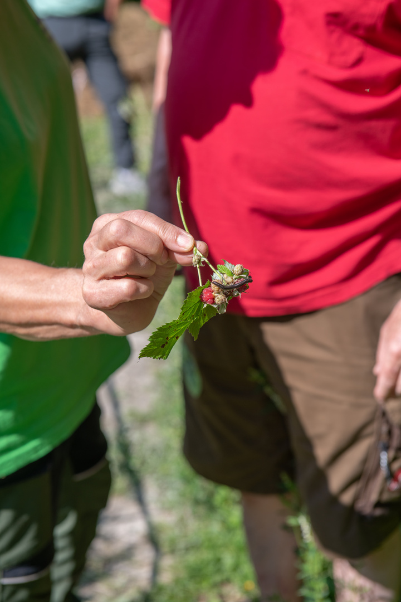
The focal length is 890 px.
depth from camera for the white sneaker at (127, 182)
Roughly is fine. 4.9 m
